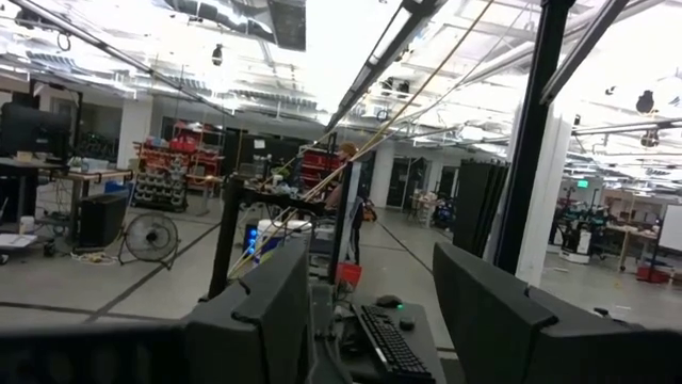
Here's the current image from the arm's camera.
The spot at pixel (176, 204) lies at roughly 5.37 meters from the camera.
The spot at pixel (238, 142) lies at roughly 5.55 meters from the camera.
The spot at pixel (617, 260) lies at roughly 5.52 meters from the camera.
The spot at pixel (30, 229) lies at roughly 3.59 meters from the camera.
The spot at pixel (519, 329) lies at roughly 0.06 meters from the camera.
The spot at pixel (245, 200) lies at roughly 1.09 meters from the camera.
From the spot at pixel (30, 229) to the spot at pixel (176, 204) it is 1.92 meters.
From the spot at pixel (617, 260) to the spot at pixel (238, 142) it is 6.42 meters.
